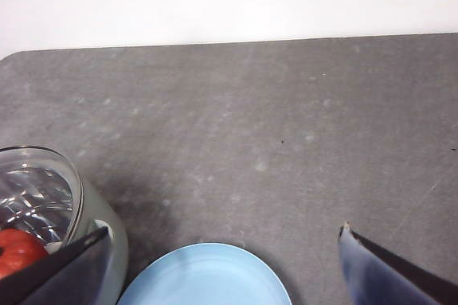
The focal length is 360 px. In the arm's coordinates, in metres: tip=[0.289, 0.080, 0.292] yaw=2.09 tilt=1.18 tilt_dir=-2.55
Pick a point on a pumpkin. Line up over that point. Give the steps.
Pumpkin: at (0, 256)
Going straight down, the gripper lands: below the image
Offset right in the image ≈ -0.258 m
Offset up in the image ≈ 0.122 m
Image right, in the arm's axes = (cos(yaw), sin(yaw)) = (cos(2.09), sin(2.09)) = (-0.496, 0.868)
Image up, in the arm's axes = (-sin(yaw), cos(yaw)) = (-0.868, -0.496)
Move = offset right × image right + offset up × image up = -0.258 × (-0.496, 0.868) + 0.122 × (-0.868, -0.496) = (0.022, -0.284) m
Target = tip + move = (0.289, 0.080) + (0.022, -0.284) = (0.311, -0.204) m
Length of the move = √(0.022² + (-0.284)²) = 0.285 m
Already lined up (within 0.02 m)? 0.285 ≥ 0.02, so no
